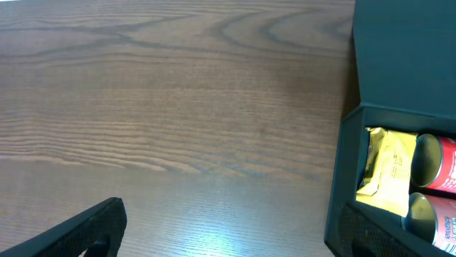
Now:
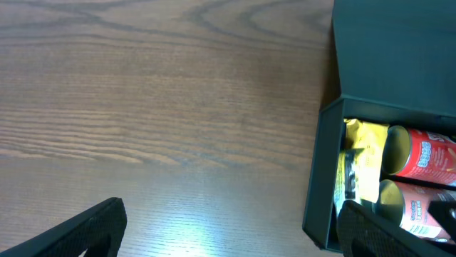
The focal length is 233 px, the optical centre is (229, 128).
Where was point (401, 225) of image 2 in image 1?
[434, 243]
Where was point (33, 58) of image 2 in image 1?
[75, 76]
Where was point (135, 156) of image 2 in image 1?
[160, 164]
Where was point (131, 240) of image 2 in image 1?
[154, 245]
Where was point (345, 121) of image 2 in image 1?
[369, 130]
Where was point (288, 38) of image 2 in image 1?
[308, 47]
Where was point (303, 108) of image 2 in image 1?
[324, 117]
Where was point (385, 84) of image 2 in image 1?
[410, 91]
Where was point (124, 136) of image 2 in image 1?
[150, 145]
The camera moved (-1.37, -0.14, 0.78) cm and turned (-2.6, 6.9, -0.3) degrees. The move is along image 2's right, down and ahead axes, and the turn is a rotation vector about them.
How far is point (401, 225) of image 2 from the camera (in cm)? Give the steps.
In image 1: (434, 243)
Lens distortion: small
With the camera's turn undone = (434, 243) rotated by (2.6, -6.9, 0.3) degrees = (385, 222)
Parallax in x = 385 - 401 = -16 px
Pixels from centre = 385 - 229 = 156 px
Depth = (focal length × move right - pixels from centre × move ahead) / parallax = (233 × (-1.37) - 156 × 0.78) / (-16) = (-319.21 - 121.68) / (-16) = -440.89 / (-16) = 27.6 cm
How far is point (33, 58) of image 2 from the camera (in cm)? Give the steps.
In image 1: (75, 76)
Lens distortion: small
With the camera's turn undone = (75, 76) rotated by (2.6, -6.9, 0.3) degrees = (29, 58)
Parallax in x = 29 - 33 = -4 px, too small to triangulate
Depth ≈ 39.8 cm
